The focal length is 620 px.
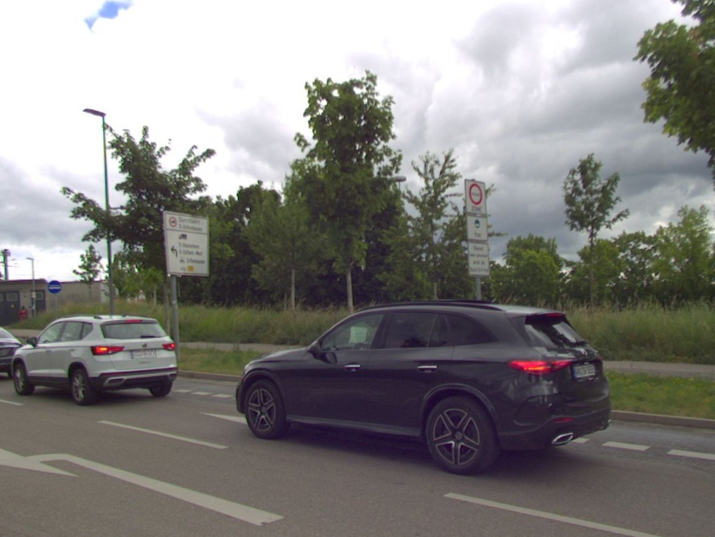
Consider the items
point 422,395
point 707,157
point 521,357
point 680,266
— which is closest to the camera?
point 521,357

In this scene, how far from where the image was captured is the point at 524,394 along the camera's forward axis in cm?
545

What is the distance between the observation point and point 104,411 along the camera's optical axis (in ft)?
35.1

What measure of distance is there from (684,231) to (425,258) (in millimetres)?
62165

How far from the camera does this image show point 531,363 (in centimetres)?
556

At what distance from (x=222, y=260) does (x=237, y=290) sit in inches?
824

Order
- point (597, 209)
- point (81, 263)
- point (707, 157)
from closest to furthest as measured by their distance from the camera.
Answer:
1. point (707, 157)
2. point (597, 209)
3. point (81, 263)

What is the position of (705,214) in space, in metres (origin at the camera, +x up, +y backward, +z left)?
(6.42, -78.11, -43.35)

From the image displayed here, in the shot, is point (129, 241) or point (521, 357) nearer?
point (521, 357)

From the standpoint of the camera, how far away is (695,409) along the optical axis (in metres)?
8.59

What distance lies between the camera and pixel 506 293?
53083mm

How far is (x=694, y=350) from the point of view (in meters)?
14.3

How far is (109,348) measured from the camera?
10.9 m

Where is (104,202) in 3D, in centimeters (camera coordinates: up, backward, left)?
(212, -2099, 843)

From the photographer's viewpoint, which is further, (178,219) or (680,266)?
(680,266)

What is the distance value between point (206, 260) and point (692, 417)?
47.5 ft

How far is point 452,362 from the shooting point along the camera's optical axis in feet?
19.6

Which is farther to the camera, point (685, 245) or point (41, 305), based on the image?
point (685, 245)

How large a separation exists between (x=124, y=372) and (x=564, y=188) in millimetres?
13640

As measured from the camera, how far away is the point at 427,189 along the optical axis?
22324mm

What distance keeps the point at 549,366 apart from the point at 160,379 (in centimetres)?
804

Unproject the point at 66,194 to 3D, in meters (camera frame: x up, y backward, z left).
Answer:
(2.14, -18.94, 8.74)

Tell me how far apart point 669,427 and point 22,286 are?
53.0m
